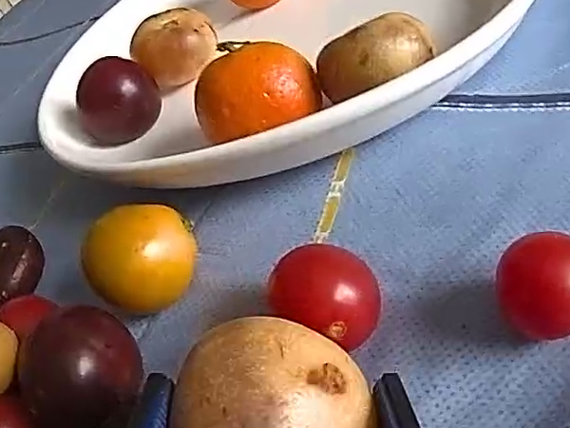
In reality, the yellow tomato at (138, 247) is 3.8cm wide.
